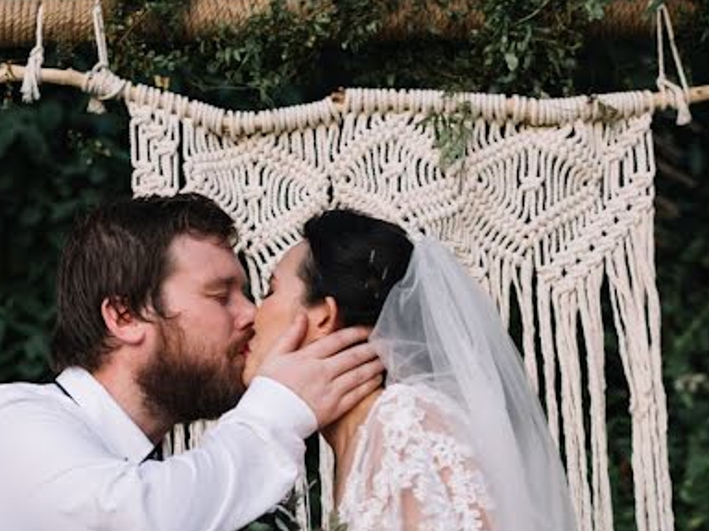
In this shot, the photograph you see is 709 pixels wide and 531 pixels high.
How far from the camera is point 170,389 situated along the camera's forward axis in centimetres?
290

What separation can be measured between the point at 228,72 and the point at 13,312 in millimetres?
1501

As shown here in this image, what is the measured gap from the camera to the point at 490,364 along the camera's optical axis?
2822 mm

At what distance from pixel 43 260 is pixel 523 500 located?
2.30m

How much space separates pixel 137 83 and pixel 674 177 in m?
2.89

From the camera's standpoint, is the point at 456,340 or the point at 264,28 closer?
the point at 456,340

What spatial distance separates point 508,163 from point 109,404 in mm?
884

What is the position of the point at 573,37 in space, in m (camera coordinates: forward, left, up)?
(3.38, -0.40, 0.42)

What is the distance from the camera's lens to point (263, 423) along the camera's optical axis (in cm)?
274

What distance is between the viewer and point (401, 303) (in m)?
2.86

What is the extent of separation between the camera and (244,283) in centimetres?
308

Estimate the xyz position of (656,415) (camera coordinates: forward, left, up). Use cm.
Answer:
(327, -54, -27)

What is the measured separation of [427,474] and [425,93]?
0.84 metres

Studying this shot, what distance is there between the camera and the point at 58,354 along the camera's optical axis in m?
2.98

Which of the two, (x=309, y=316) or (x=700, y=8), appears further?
(x=700, y=8)

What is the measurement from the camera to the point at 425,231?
127 inches

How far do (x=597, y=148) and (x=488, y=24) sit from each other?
30 centimetres

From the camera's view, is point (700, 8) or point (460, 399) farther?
point (700, 8)

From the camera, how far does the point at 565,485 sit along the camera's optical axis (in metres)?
3.01

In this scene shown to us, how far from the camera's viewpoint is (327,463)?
3.13 metres

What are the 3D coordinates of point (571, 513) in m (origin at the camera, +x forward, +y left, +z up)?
(2.91, -0.35, -0.40)
